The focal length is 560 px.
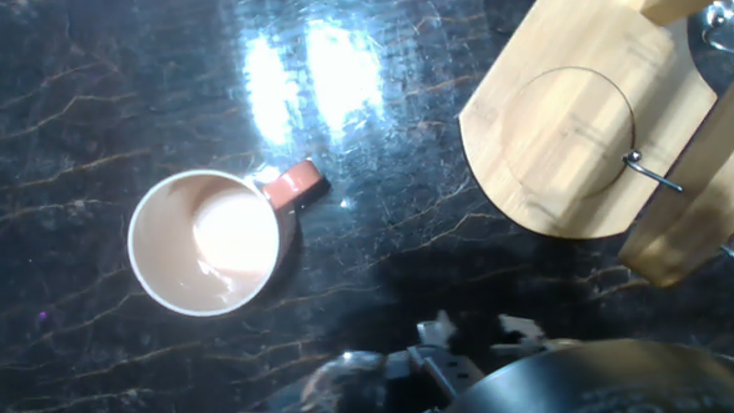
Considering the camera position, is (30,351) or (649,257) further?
(30,351)

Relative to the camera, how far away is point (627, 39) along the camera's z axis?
406 millimetres

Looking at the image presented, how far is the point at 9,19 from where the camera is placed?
0.404 m

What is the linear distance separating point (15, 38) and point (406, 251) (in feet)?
1.043

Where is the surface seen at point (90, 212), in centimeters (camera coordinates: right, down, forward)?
(-20.1, 0.5, 41.7)

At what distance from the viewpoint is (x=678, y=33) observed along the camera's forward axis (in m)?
0.404

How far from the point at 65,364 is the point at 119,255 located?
9.3 centimetres

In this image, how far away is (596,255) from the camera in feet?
1.404

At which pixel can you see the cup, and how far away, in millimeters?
[207, 240], 419 millimeters

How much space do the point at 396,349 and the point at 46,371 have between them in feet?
0.857

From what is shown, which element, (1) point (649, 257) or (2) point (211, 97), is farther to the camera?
(2) point (211, 97)

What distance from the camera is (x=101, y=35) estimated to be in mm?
406

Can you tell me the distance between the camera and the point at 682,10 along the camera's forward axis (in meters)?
0.368

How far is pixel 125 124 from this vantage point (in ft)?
1.352

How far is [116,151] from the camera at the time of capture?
0.414 m

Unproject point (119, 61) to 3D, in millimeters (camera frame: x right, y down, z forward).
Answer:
(-176, -103, 408)

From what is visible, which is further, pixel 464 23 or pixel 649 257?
pixel 464 23

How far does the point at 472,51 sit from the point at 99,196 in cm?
29.1
